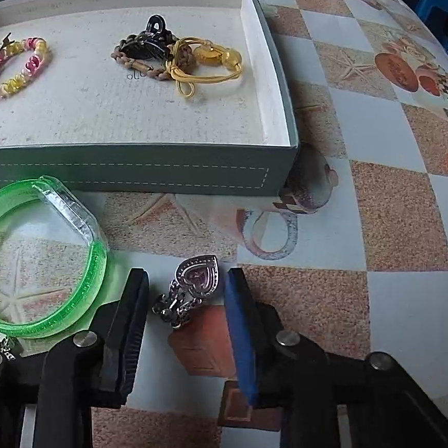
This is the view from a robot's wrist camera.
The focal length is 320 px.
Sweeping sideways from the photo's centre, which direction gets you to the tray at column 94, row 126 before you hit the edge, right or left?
Left.
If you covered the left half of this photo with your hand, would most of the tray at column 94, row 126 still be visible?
No.
